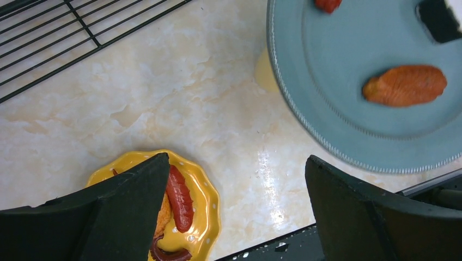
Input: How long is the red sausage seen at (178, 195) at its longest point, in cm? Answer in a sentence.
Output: I make the red sausage seen at (178, 195) about 9.2 cm.
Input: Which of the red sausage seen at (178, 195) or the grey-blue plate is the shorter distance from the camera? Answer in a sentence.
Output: Pretty sure it's the grey-blue plate.
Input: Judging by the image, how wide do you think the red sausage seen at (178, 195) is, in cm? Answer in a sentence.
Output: That'd be about 2.8 cm.
